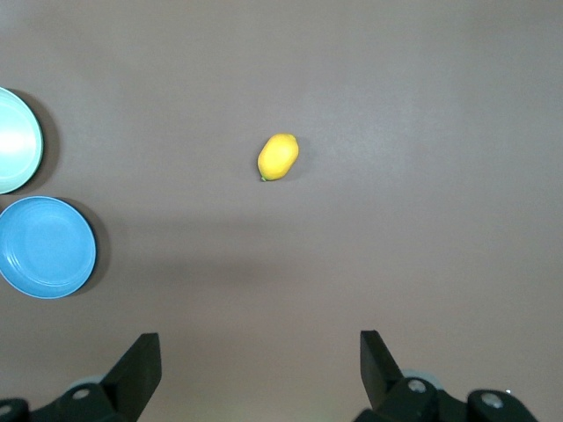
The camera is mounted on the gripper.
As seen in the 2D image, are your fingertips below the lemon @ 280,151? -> Yes.
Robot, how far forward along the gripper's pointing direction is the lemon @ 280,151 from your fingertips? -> Something like 17 in.
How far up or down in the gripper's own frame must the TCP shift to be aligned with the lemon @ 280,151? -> Go 4 in up.
